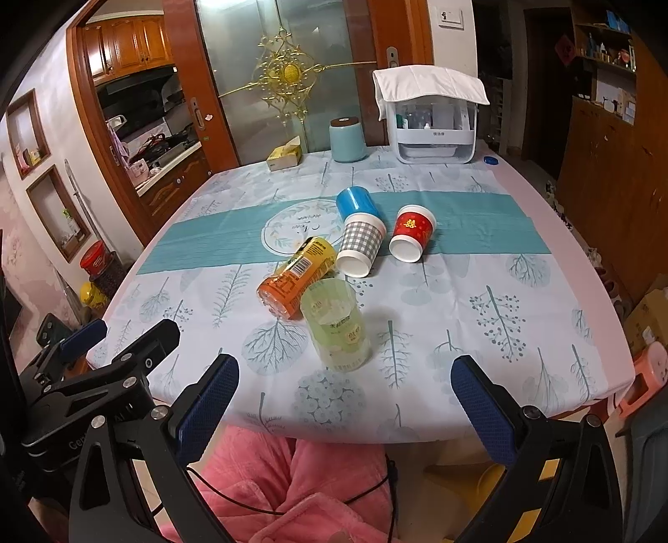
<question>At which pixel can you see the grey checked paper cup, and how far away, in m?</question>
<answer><360, 244>, 0.42 m</answer>
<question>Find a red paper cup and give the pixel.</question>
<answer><411, 233></answer>
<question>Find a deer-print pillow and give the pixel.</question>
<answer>no deer-print pillow in view</answer>
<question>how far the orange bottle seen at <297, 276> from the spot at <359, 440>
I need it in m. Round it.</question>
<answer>about 0.25 m</answer>
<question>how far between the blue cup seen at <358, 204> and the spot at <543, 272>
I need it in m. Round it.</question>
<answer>about 0.40 m</answer>
